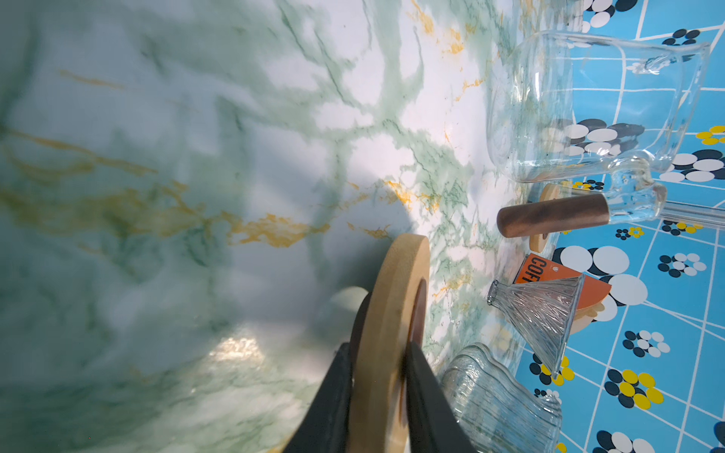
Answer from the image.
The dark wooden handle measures 2.1 centimetres across.
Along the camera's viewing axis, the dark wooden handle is 16.9 centimetres out.
